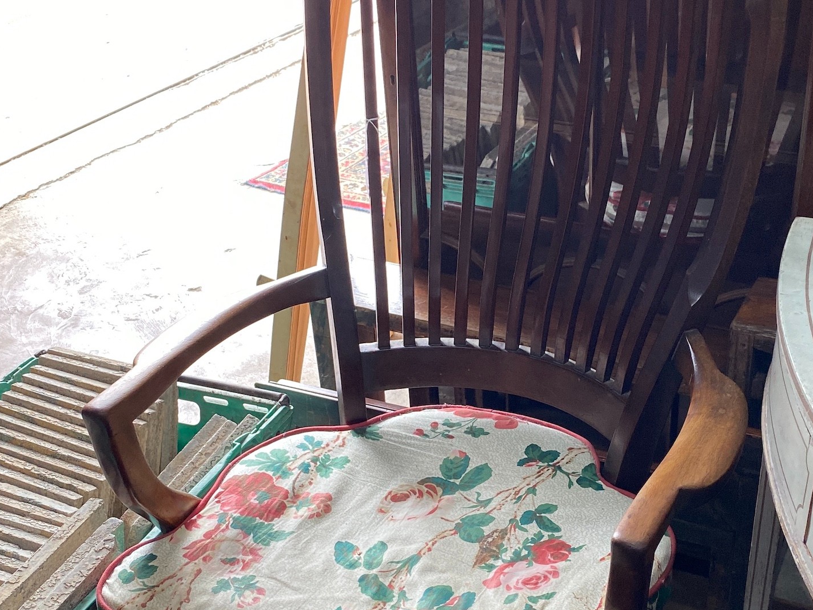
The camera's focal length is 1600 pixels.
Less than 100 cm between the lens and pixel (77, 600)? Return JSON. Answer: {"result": false}
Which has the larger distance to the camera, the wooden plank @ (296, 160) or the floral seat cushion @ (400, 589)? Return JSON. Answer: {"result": "wooden plank"}
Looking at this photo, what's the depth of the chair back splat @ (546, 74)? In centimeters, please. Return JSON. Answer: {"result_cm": 152}
